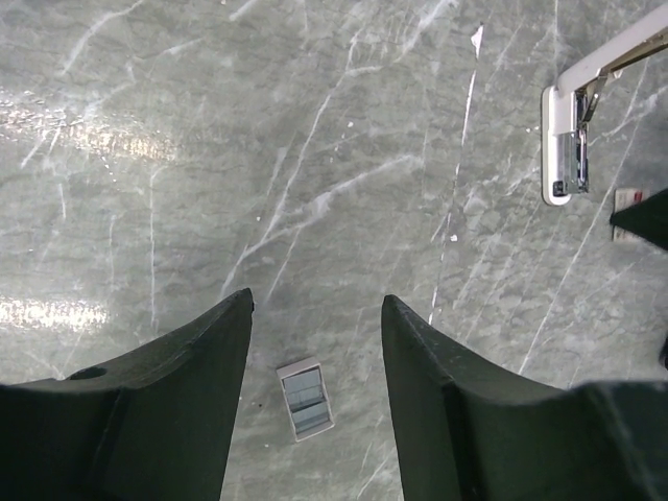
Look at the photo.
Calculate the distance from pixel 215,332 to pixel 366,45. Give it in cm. 26.0
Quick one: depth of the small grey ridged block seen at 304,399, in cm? 29.1
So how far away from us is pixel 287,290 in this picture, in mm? 290
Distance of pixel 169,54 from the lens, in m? 0.245
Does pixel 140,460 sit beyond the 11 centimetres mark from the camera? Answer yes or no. no
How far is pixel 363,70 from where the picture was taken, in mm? 294
